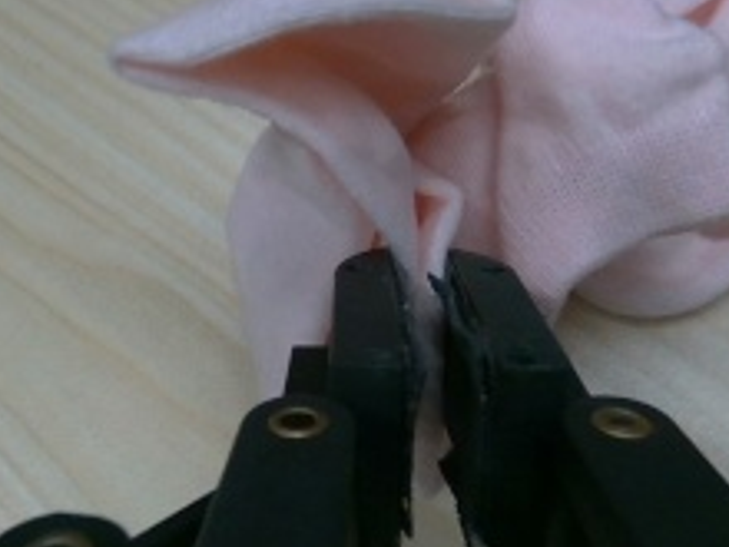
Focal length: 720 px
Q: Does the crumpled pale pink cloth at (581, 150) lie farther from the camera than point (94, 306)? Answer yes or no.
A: No
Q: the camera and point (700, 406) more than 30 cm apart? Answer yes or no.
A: No
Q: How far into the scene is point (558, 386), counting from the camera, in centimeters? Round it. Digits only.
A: 7
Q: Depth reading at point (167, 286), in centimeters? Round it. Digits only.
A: 16
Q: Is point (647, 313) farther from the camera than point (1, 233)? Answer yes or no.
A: No
